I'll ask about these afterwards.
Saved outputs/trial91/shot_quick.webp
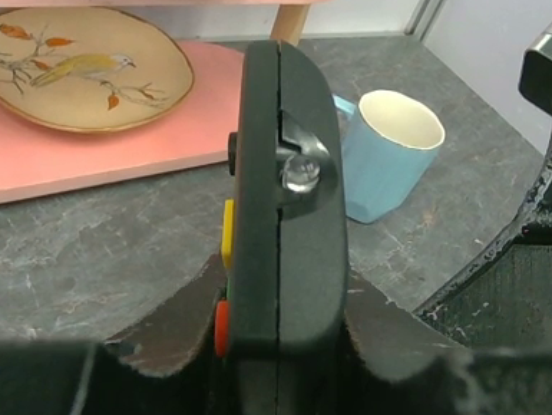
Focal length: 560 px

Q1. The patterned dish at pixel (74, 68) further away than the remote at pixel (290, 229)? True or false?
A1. True

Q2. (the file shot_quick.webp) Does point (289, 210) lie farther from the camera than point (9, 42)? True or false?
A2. False

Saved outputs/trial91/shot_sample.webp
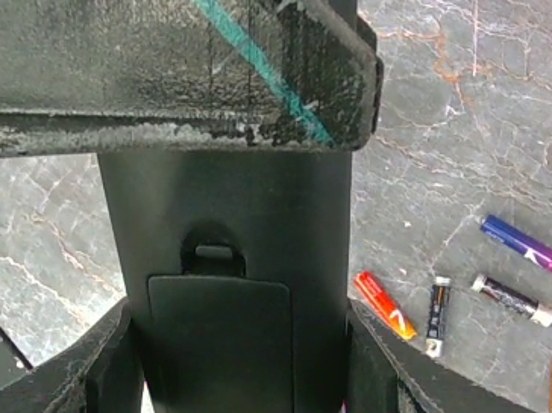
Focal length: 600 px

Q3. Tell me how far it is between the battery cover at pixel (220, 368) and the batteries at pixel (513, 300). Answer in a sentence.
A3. The straight-line distance between the battery cover at pixel (220, 368) and the batteries at pixel (513, 300) is 9.1 in.

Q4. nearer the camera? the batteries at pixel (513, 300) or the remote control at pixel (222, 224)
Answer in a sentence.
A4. For the batteries at pixel (513, 300) versus the remote control at pixel (222, 224), closer to the camera is the remote control.

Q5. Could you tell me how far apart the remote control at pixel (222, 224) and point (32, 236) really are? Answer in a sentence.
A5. A string stretched from the remote control at pixel (222, 224) to point (32, 236) would measure 12.0 in.

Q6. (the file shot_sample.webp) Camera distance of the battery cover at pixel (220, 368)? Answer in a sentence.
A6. The camera depth at the battery cover at pixel (220, 368) is 4.6 in.

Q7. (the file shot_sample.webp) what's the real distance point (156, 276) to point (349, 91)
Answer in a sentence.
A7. Point (156, 276) and point (349, 91) sit about 2.1 in from each other.

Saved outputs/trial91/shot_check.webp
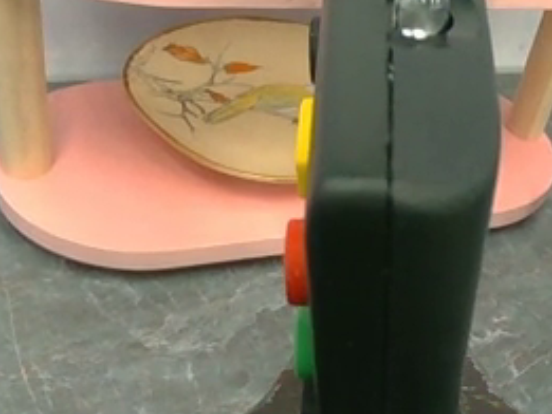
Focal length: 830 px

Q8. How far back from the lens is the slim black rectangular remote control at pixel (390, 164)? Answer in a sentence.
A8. The slim black rectangular remote control at pixel (390, 164) lies at roughly 2.1 in from the camera.

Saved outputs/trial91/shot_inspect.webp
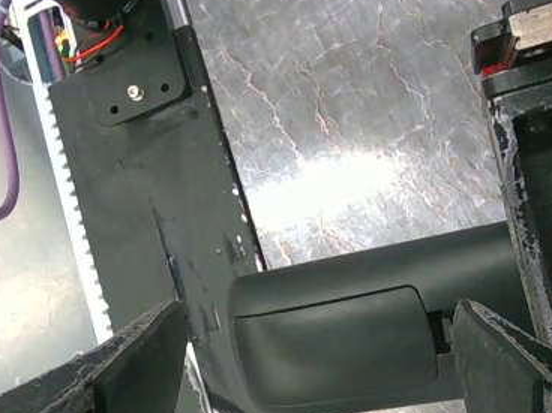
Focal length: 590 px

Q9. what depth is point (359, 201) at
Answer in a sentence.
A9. Looking through the camera, point (359, 201) is about 14.5 in away.

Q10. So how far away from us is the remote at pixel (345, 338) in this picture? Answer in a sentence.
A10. The remote at pixel (345, 338) lies at roughly 6.2 in from the camera.

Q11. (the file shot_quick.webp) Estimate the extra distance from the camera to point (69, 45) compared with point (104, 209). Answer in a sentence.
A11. The difference in camera distance, point (69, 45) minus point (104, 209), is 2.8 in.

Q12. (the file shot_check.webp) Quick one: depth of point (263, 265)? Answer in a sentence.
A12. Measured from the camera, point (263, 265) is 20.8 in away.

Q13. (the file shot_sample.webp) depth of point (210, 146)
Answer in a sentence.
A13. The estimated depth of point (210, 146) from the camera is 3.1 in.

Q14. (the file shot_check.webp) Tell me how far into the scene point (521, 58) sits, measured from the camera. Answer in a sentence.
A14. The depth of point (521, 58) is 31.3 in.

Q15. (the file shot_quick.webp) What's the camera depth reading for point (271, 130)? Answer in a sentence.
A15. Point (271, 130) lies at roughly 2.8 in from the camera.

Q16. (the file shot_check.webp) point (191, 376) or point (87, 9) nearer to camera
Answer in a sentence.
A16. Between point (87, 9) and point (191, 376), the nearer to the camera turns out to be point (191, 376).

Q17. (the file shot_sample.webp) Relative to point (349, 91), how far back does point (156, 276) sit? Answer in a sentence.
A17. The front-to-back separation from point (349, 91) back to point (156, 276) is 1.3 in.

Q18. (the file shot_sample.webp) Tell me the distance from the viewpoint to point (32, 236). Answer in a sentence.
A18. In camera coordinates, point (32, 236) has a depth of 14.6 in.

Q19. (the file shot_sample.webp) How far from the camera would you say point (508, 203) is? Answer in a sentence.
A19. The range from the camera to point (508, 203) is 12.7 in.

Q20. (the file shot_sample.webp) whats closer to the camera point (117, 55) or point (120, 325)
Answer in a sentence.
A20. Checking point (117, 55) against point (120, 325), the one with less depth is point (117, 55).

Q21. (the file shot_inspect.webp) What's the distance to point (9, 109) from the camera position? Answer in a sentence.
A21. Point (9, 109) has a depth from the camera of 18.0 in.

